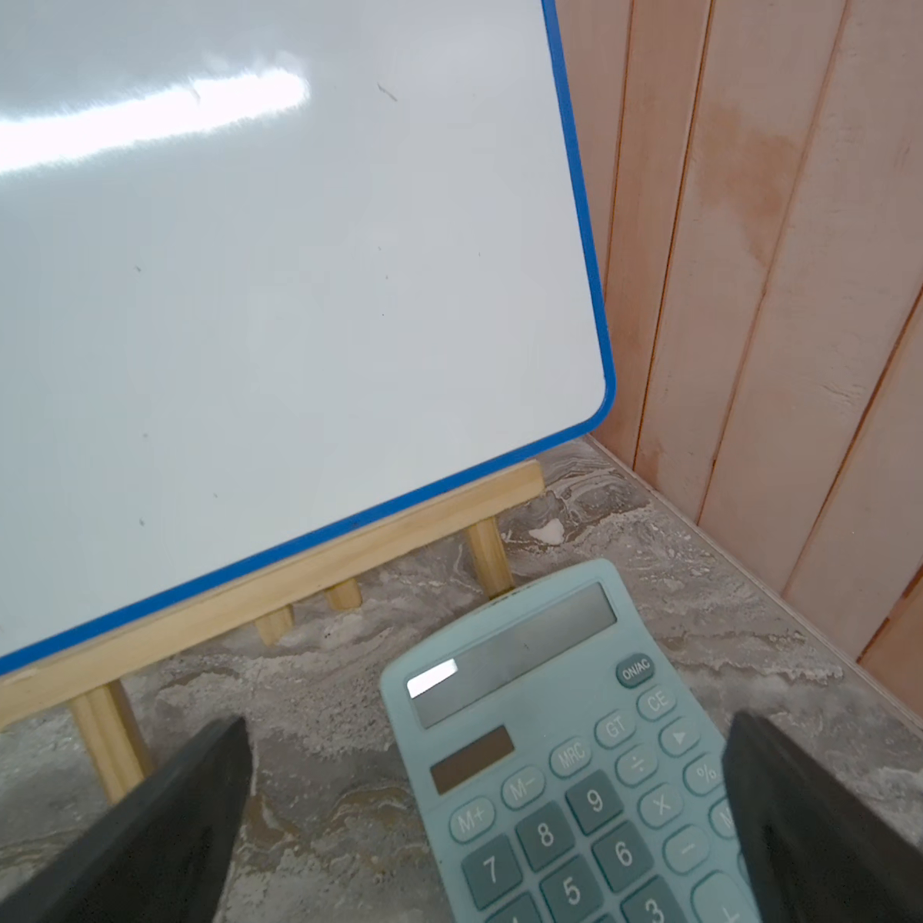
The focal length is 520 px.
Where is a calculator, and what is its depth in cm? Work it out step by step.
Position in the image: (558, 741)
Edge pixels: (424, 822), (714, 728)
Span in the image = sqrt((714 - 424)**2 + (822 - 728)**2) = 305 px
Actual span ~ 12.5 cm
Distance = focal length * actual span / span in the image = 520 * 12.5 / 305 = 21.3 cm
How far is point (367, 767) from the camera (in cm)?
23.5
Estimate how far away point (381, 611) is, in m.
0.29
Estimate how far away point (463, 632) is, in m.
0.23
